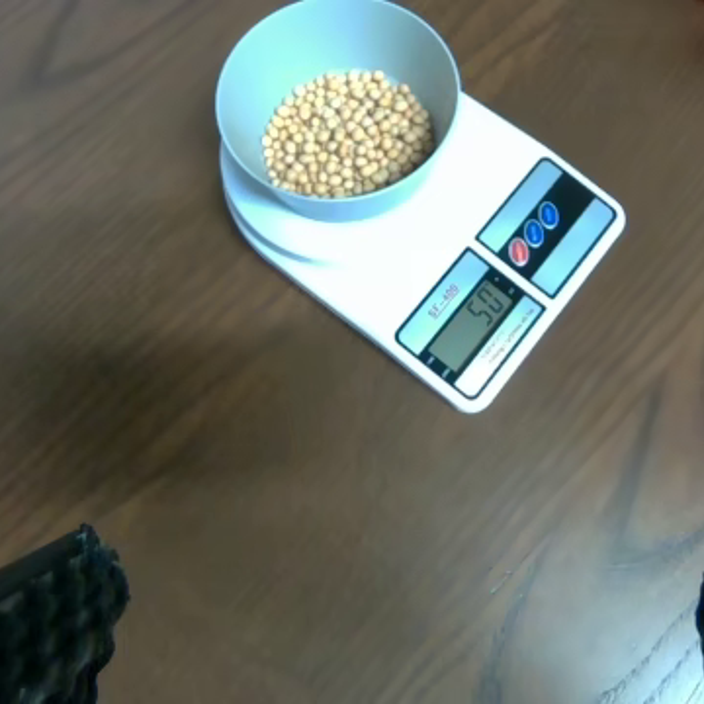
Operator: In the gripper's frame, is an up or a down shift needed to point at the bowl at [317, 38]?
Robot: Up
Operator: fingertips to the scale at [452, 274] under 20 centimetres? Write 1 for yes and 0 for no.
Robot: 0
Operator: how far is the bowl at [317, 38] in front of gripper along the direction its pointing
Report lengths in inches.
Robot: Around 12.1 inches
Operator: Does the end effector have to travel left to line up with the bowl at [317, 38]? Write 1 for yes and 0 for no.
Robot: 1
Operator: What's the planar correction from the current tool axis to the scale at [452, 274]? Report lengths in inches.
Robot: Right 0.8 inches / down 1.7 inches
